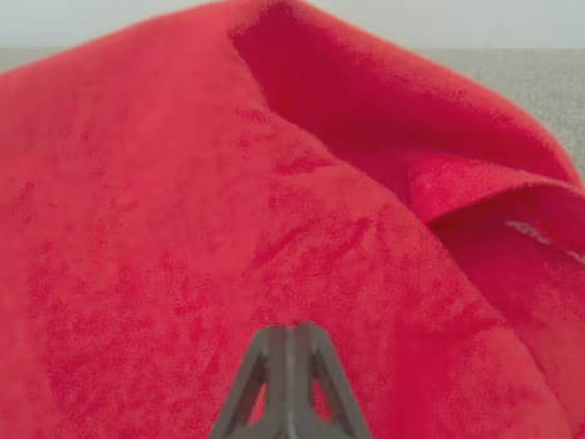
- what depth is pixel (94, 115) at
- roughly 127 mm
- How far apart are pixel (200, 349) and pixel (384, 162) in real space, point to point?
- roughly 60 mm
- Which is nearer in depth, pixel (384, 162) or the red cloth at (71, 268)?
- the red cloth at (71, 268)
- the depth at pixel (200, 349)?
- roughly 109 mm
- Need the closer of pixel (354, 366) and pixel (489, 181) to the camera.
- pixel (354, 366)
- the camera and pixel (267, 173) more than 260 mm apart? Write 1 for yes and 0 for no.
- 0
